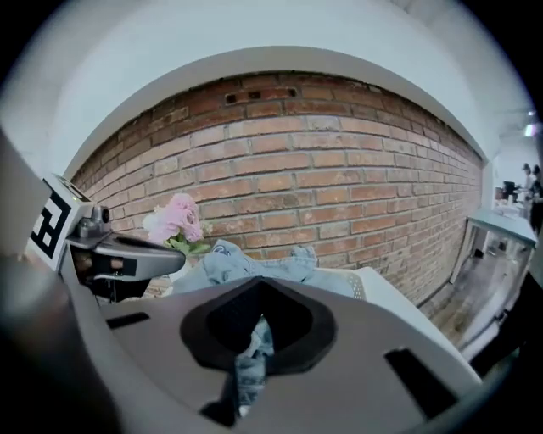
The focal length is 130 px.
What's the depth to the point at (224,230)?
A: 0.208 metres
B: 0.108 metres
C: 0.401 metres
C
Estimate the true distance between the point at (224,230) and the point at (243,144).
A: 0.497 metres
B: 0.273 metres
B
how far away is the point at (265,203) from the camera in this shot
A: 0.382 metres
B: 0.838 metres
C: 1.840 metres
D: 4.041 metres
A
